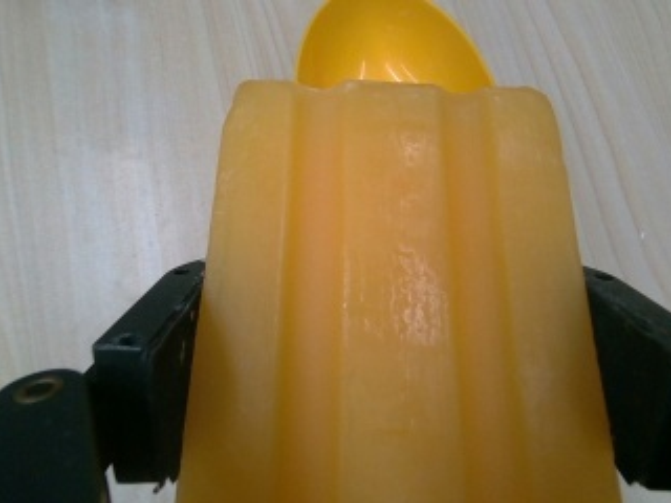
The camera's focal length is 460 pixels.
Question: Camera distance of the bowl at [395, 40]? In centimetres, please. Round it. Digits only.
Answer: 19

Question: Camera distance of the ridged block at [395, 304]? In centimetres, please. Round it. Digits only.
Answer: 8

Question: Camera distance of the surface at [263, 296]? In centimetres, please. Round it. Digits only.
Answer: 8

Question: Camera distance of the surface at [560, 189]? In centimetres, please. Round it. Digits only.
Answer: 8

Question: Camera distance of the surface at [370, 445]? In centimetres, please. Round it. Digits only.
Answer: 7

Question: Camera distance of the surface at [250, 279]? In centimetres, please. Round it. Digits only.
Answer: 8

